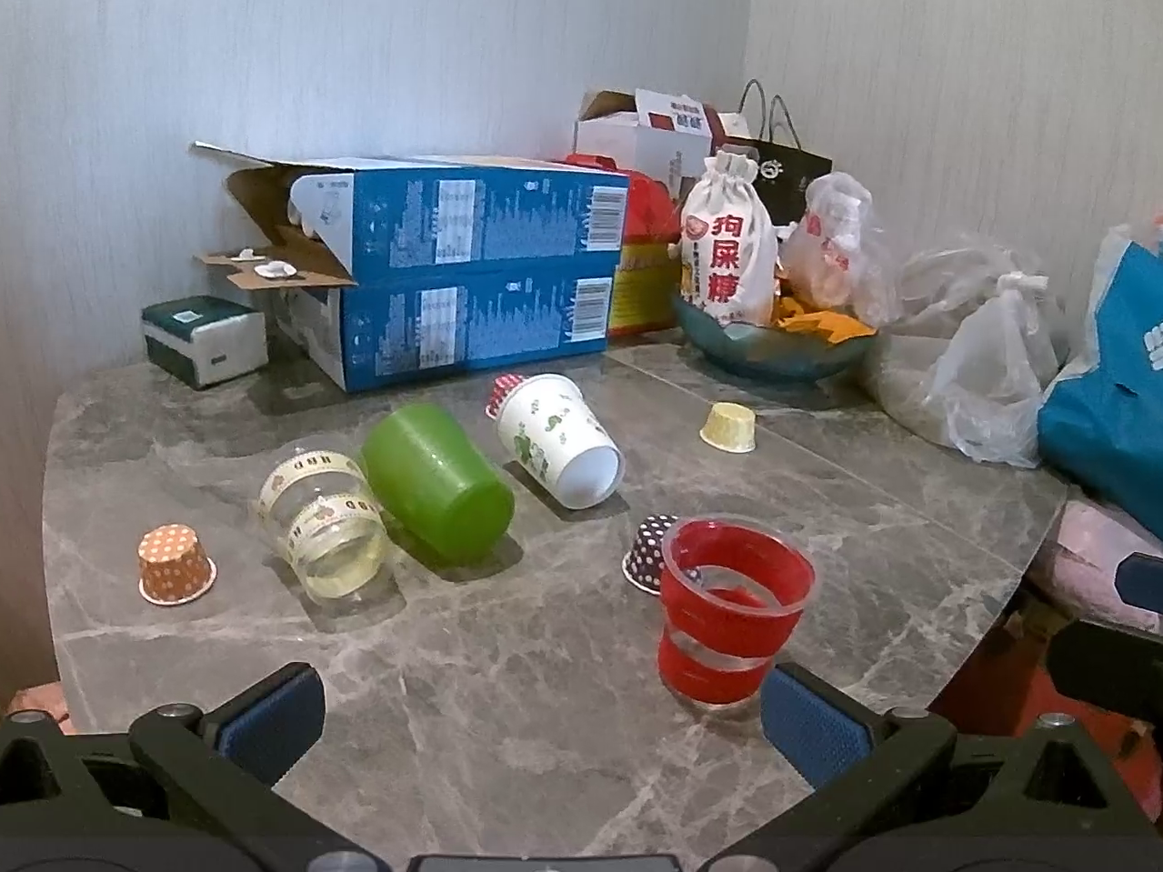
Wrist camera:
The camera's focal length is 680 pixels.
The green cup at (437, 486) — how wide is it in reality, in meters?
About 0.061m
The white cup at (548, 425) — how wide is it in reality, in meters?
About 0.056m
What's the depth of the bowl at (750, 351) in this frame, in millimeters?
About 638mm
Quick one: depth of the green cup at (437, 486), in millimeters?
About 363mm
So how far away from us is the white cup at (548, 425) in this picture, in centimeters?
About 43.4cm
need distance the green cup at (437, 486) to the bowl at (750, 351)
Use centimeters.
About 40.8cm
